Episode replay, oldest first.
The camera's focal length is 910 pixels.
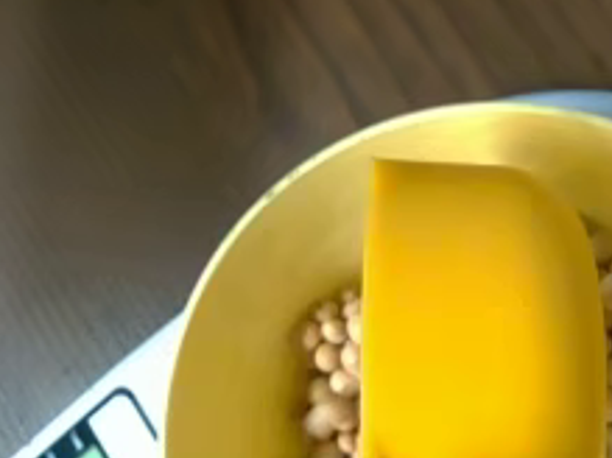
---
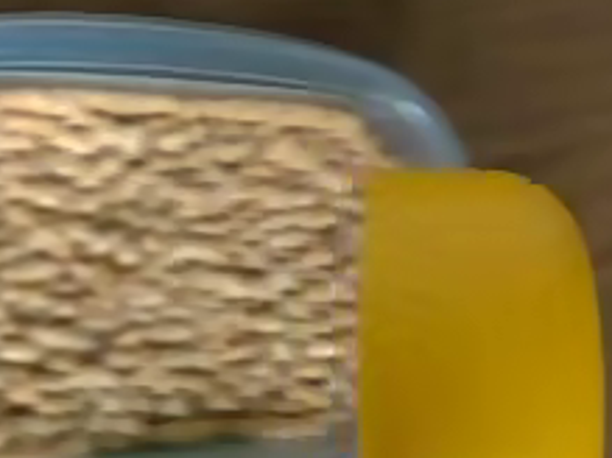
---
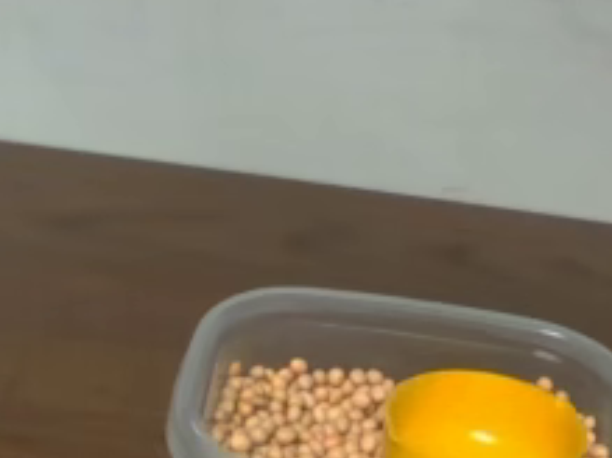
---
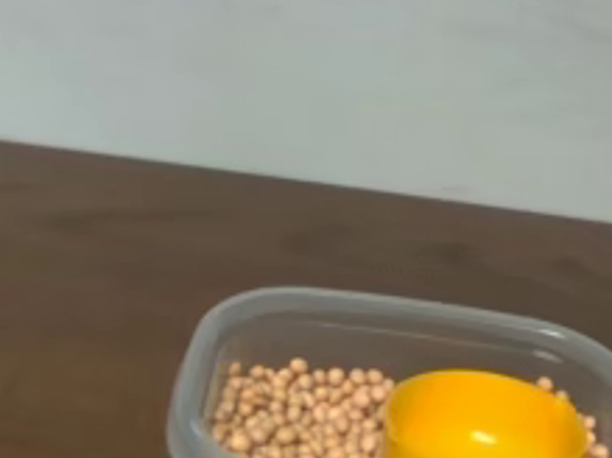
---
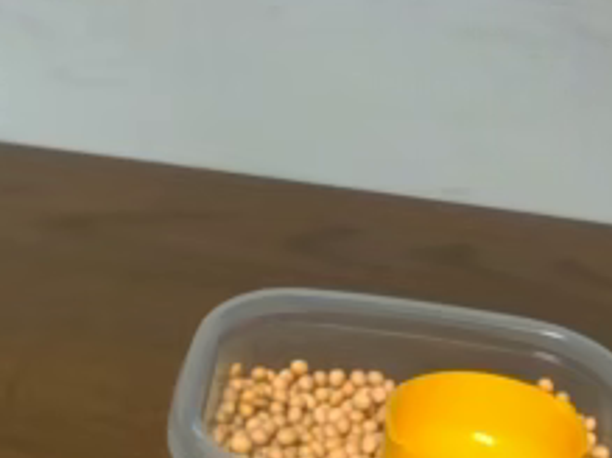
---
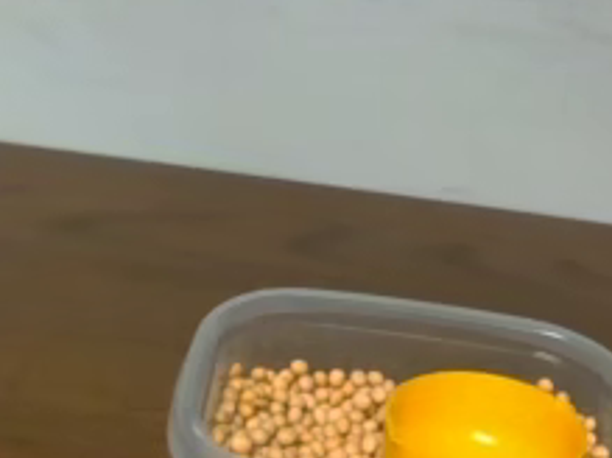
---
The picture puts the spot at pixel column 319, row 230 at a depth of 55.7 cm.
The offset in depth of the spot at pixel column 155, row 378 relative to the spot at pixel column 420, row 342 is 6.2 cm.
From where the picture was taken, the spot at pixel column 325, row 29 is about 58.3 cm away.
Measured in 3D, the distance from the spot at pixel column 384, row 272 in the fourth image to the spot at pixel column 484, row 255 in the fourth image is 7.6 cm.
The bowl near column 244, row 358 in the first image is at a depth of 18.1 cm.
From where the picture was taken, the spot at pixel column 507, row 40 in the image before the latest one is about 58.6 cm away.
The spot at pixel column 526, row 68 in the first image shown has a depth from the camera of 23.6 cm.
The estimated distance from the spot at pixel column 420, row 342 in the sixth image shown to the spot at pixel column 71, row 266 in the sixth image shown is 22.1 cm.
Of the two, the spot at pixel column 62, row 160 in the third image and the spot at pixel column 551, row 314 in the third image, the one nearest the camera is the spot at pixel column 551, row 314 in the third image.
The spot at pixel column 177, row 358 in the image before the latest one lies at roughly 41.8 cm from the camera.
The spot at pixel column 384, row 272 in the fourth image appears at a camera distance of 52.0 cm.
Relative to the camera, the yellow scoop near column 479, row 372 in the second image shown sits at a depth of 10.8 cm.
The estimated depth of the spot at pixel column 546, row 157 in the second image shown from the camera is 33.2 cm.
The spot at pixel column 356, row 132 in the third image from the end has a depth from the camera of 61.1 cm.
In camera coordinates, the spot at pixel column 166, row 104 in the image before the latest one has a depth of 60.5 cm.
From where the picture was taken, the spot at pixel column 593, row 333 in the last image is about 48.8 cm away.
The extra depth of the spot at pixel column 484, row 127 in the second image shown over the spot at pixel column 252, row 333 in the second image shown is 7.1 cm.
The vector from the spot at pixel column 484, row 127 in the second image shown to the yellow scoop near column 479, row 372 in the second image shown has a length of 22.4 cm.
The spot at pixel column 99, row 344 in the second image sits 23.1 cm from the camera.
